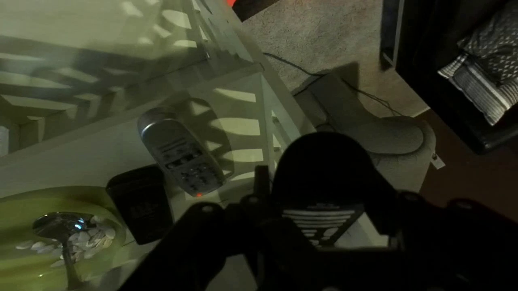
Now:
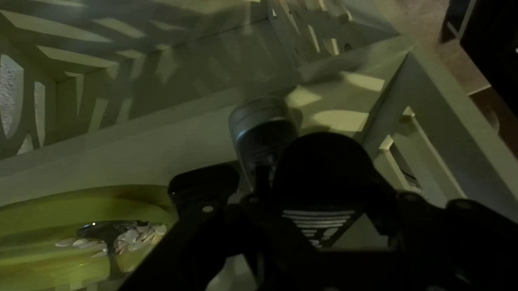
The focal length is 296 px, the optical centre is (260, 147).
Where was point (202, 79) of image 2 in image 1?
hidden
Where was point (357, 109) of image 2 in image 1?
[245, 116]
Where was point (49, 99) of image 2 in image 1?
[13, 140]
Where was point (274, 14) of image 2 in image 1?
[209, 56]
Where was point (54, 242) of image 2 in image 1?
[15, 245]
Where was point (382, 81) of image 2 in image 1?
[252, 94]
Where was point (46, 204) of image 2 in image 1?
[7, 203]
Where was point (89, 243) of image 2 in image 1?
[46, 246]
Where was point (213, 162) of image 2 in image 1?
[141, 165]
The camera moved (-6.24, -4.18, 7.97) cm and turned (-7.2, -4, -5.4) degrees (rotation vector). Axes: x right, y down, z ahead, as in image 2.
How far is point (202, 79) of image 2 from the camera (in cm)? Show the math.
In image 1: hidden, so can't triangulate
Depth by eye ≈ 48.3 cm
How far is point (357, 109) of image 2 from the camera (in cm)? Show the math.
In image 1: (245, 116)
Lens distortion: small
Without the rotation = (245, 116) rotated by (7.2, 4, 5.4) degrees = (270, 77)
Disparity in x = 270 - 357 = -87 px
Pixels from centre = 270 - 260 = 10 px
Depth = (focal length · move right - pixels from centre · move ahead) / disparity = (296 · (-6.24) - 10 · 7.97) / (-87) = (-1847.04 - 79.7) / (-87) = -1926.74 / (-87) = 22.1 cm
